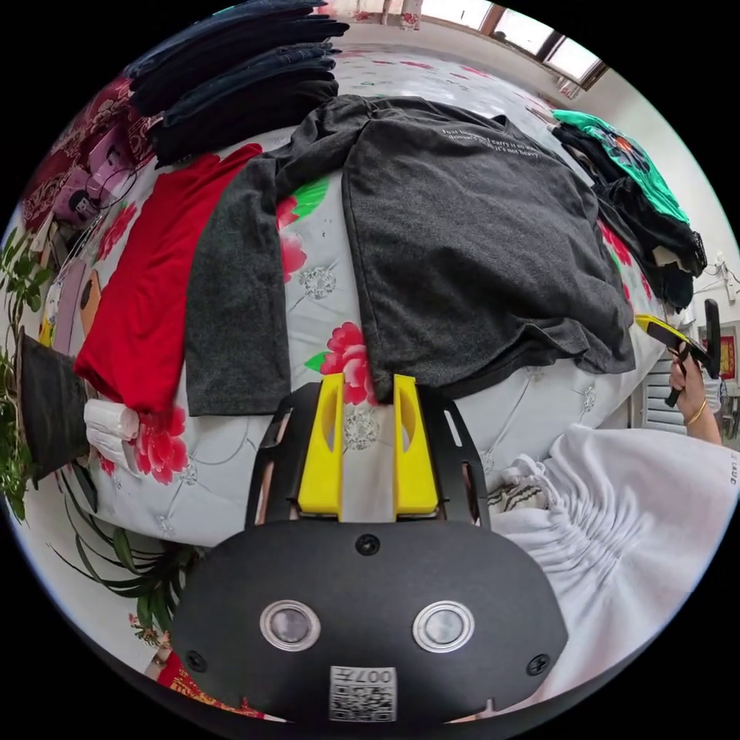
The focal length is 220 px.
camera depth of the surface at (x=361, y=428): 18 centimeters
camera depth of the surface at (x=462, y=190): 20 centimeters
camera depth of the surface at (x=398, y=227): 19 centimeters
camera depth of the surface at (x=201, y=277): 17 centimeters
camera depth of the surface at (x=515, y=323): 19 centimeters
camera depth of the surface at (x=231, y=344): 18 centimeters
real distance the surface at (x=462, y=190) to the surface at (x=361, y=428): 30 centimeters
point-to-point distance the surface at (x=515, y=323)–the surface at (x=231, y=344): 28 centimeters
